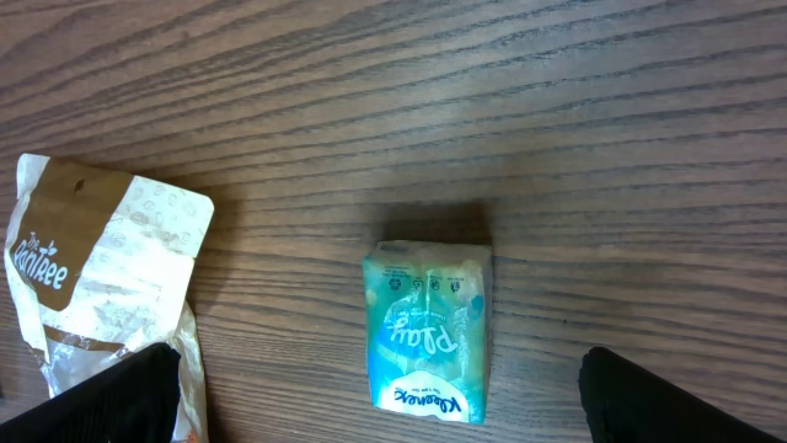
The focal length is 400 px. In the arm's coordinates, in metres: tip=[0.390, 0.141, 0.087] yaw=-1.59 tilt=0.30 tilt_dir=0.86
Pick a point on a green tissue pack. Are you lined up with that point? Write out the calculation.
Green tissue pack: pixel (428, 334)
Where the gripper would land: (421, 288)
Offset right in the image ≈ 0.003 m
Offset up in the image ≈ -0.016 m
Image right, in the arm's axes = (cos(yaw), sin(yaw)) = (cos(-1.59), sin(-1.59)) = (-0.019, -1.000)
Image up, in the arm's axes = (-sin(yaw), cos(yaw)) = (1.000, -0.019)
Move = offset right × image right + offset up × image up = 0.003 × (-0.019, -1.000) + (-0.016) × (1.000, -0.019) = (-0.016, -0.003) m
Target = tip + move = (0.390, 0.141) + (-0.016, -0.003) = (0.374, 0.138) m
Length of the move = √((-0.016)² + (-0.003)²) = 0.016 m
Lined up (within 0.02 m)? 0.016 < 0.02, so yes
